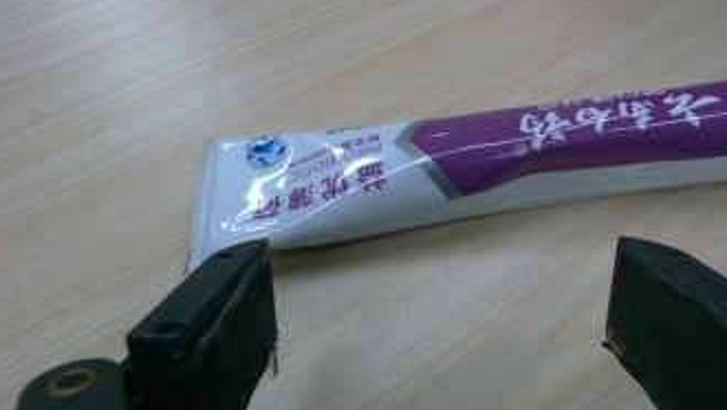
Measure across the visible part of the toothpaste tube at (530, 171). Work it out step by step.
Physical size: about 2.9 cm
Opposite edges: (521, 110), (536, 205)
Apparent size = sqrt((536 - 521)^2 + (205 - 110)^2) = 96 px
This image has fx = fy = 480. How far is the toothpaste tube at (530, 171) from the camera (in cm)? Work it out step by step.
Depth = focal length * physical size / apparent size = 480 * 2.9 / 96 = 14.5 cm
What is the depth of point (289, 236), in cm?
13.2
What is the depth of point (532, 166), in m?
0.13
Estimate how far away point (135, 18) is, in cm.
19.9
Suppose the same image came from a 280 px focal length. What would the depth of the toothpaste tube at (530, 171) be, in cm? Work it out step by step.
Depth = focal length * physical size / apparent size = 280 * 2.9 / 96 = 8.5 cm
